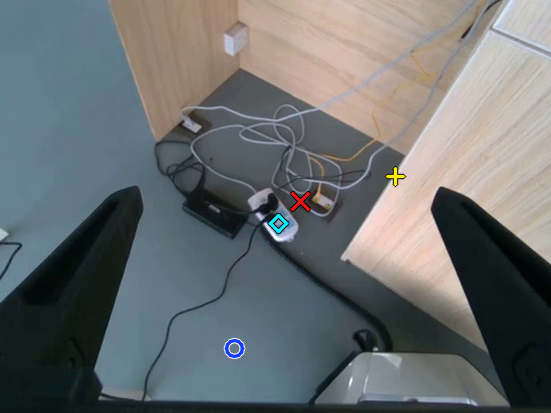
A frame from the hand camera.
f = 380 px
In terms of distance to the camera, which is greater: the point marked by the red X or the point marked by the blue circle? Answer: point marked by the red X
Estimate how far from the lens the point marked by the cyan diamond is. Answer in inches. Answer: 43.8
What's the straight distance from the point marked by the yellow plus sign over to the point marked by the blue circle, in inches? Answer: 23.0
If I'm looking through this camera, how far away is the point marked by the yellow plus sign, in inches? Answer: 28.2
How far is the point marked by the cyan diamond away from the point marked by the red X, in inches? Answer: 4.0
